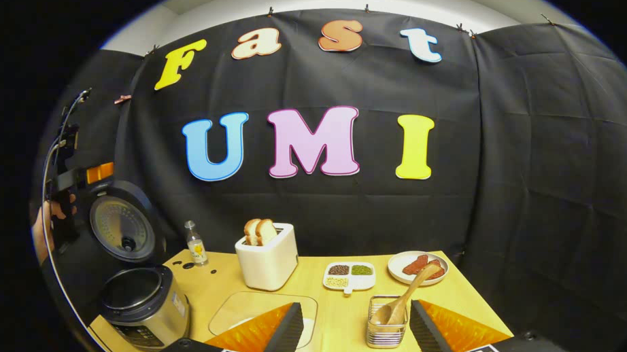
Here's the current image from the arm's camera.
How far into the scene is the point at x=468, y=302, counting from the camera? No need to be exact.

14 inches

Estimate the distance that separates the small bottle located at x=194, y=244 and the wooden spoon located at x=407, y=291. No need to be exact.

28 inches

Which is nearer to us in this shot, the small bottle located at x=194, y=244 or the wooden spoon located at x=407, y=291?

the wooden spoon

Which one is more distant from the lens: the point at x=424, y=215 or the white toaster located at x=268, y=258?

the point at x=424, y=215

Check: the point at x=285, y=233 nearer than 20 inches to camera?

nope

